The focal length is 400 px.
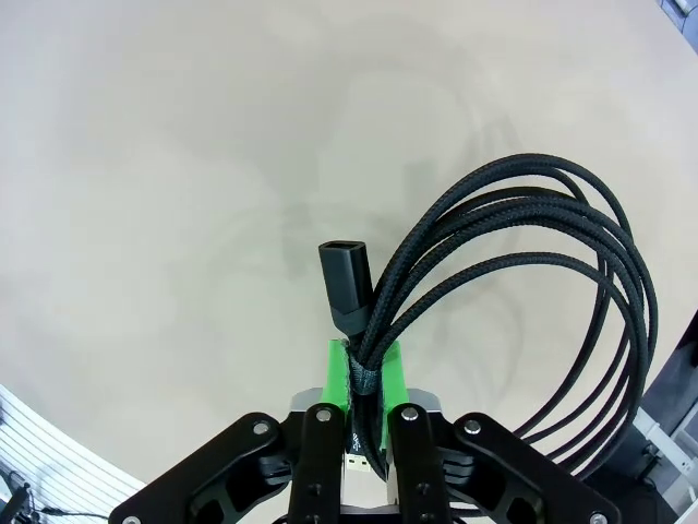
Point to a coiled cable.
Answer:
[522, 284]

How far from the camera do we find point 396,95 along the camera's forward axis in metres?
0.218

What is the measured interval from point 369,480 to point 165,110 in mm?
315

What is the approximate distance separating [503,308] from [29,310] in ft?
1.200

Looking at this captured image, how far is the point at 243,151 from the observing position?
0.223 m

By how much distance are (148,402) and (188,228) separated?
143 millimetres

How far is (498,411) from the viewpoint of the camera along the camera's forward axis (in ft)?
0.939

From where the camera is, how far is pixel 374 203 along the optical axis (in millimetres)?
236

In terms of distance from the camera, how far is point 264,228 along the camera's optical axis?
0.777 feet

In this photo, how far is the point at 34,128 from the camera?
205 millimetres

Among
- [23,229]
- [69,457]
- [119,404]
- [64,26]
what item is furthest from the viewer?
[69,457]

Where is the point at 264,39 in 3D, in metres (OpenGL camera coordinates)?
(-0.051, 0.139, -0.204)

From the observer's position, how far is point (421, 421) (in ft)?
0.323

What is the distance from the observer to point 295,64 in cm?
21.0

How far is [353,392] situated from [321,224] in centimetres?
12.6

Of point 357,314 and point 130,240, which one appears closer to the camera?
point 357,314

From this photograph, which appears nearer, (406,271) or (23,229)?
(406,271)

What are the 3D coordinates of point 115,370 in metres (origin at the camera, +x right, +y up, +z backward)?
(-0.180, -0.076, -0.259)
